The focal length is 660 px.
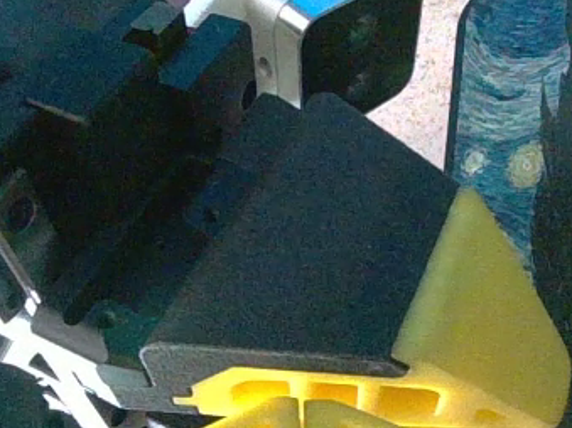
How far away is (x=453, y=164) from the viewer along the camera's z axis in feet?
0.79

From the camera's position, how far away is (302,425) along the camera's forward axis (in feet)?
0.27

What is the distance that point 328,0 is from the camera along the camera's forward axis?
0.16 metres

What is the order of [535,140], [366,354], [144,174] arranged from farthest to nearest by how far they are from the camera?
1. [535,140]
2. [144,174]
3. [366,354]

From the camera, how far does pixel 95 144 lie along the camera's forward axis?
10.5 cm

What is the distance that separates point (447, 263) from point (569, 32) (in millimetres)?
151

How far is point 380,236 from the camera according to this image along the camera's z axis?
0.346 ft

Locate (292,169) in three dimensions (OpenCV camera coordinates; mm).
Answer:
(1, -8, 113)

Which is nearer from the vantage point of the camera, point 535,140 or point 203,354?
point 203,354

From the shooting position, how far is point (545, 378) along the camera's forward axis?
0.364ft

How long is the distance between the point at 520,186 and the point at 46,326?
0.16 metres

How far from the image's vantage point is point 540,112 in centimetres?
21.7

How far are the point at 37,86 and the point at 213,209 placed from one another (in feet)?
0.12

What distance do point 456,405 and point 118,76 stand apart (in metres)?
0.07

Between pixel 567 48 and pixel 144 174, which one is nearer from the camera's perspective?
pixel 144 174

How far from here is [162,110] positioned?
0.12 meters

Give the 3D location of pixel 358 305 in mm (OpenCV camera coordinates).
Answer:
(11, 14, 99)

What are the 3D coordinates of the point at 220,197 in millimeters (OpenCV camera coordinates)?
(-12, -3, 119)

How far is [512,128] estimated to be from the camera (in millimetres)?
224

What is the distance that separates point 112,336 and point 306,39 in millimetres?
86

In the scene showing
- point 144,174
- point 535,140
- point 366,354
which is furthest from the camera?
point 535,140

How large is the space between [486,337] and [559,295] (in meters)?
0.10

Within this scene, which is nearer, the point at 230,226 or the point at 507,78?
the point at 230,226
